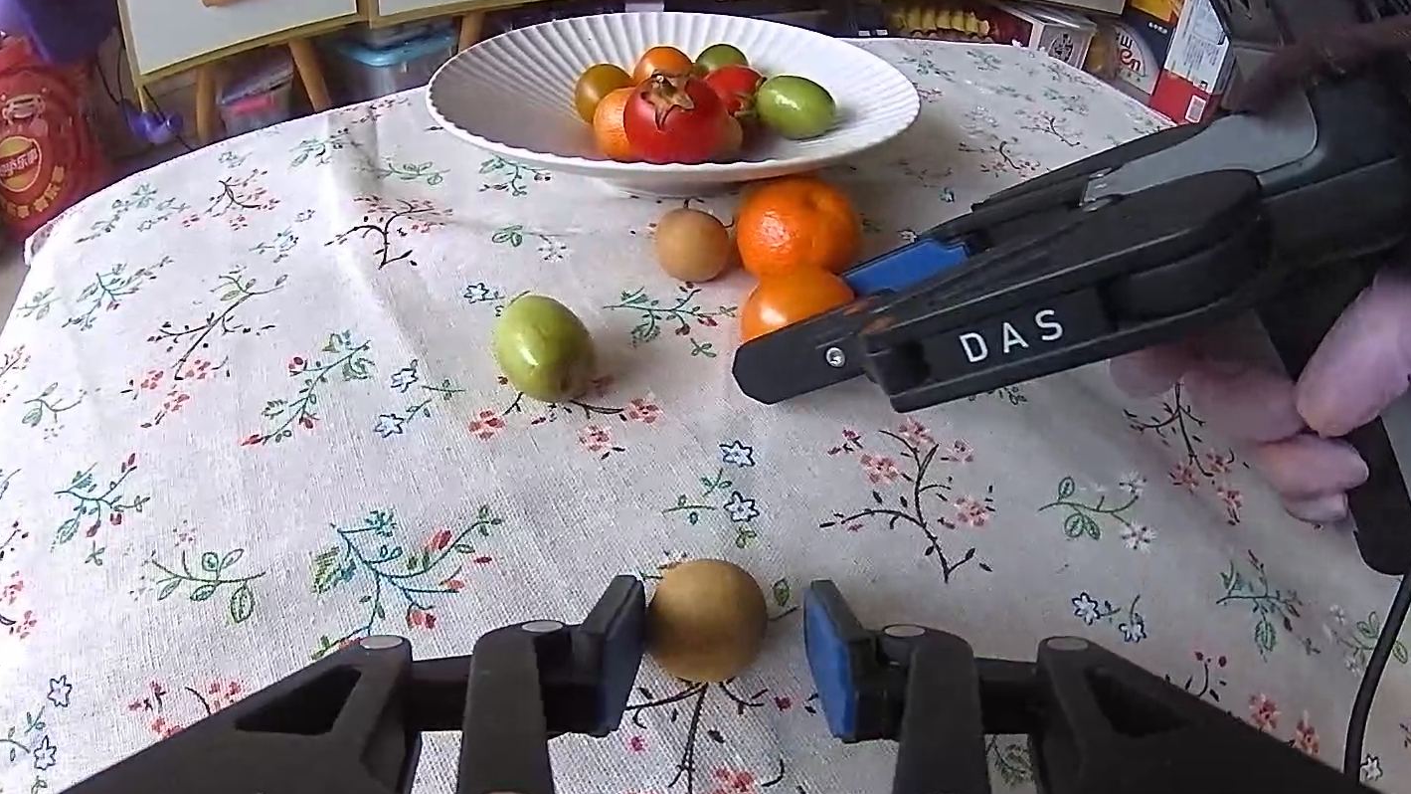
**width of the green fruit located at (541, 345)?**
3.3 cm

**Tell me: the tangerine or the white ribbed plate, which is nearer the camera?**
the tangerine

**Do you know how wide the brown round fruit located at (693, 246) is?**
2.7 cm

